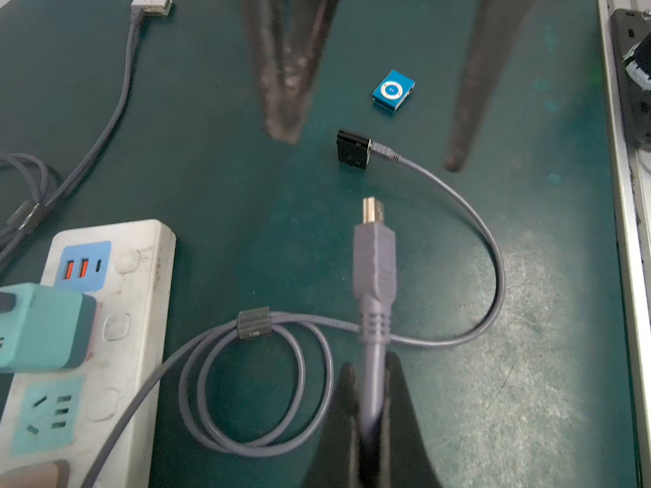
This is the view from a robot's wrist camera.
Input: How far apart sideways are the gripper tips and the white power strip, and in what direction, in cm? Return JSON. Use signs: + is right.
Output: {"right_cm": -17.1}
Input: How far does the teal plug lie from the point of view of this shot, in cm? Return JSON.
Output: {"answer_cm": 16.9}
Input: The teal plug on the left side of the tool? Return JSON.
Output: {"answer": true}
